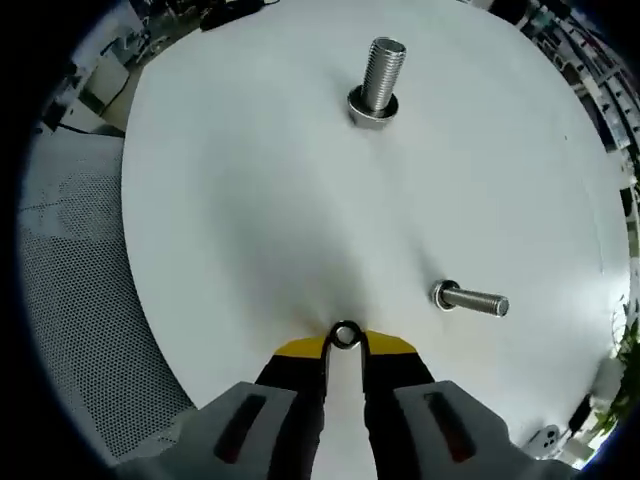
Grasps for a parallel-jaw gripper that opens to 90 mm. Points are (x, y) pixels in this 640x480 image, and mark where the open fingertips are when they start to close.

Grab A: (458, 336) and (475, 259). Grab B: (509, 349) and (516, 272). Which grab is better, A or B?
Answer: A

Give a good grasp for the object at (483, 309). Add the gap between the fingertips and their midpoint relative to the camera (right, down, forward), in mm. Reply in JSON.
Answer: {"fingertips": [[457, 273], [471, 321]], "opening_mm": 30, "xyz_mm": [69, 30, 93]}

